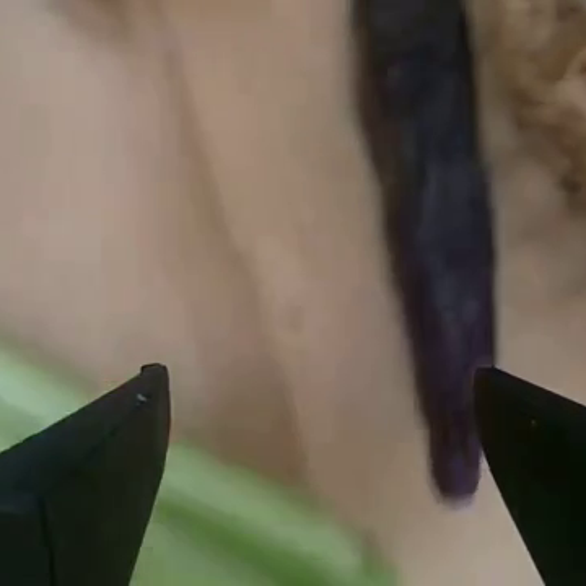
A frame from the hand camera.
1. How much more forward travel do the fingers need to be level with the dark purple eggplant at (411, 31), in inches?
4.0 in
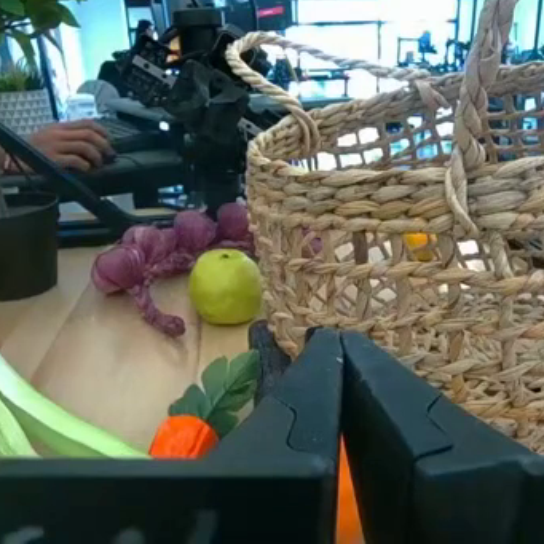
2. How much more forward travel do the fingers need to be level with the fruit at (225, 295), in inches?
13.9 in
